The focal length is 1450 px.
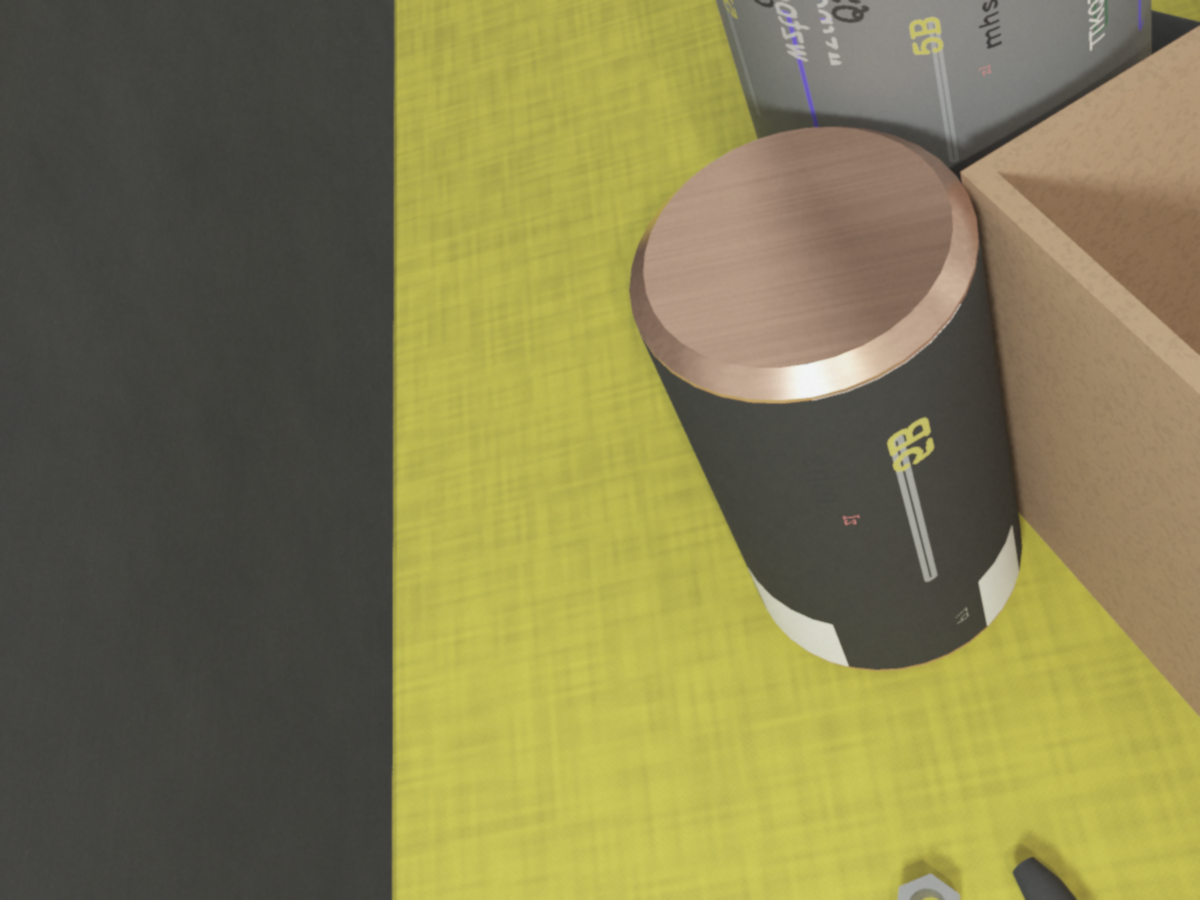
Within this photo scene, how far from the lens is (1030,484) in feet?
1.11

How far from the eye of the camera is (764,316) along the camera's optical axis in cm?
26.1

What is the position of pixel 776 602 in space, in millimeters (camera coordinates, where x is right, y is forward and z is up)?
(41, 338, -36)

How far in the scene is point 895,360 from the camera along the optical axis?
25.1 cm

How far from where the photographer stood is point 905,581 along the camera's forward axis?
0.31 m

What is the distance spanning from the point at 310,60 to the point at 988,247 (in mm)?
747

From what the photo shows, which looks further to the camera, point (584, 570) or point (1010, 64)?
point (584, 570)

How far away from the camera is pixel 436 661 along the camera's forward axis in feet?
1.27

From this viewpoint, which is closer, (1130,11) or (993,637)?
(1130,11)

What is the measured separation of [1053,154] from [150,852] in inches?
16.84

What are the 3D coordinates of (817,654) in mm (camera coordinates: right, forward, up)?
(53, 349, -49)

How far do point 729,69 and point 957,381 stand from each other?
24.3 cm

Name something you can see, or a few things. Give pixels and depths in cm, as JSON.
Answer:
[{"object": "can", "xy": [840, 387], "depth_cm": 25.2}]

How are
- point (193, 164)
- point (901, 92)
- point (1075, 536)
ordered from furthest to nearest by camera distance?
point (193, 164) > point (1075, 536) > point (901, 92)

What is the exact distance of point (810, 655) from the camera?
35.6cm

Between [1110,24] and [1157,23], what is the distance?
0.13 m

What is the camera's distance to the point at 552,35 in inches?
20.44

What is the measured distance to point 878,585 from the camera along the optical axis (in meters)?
0.31
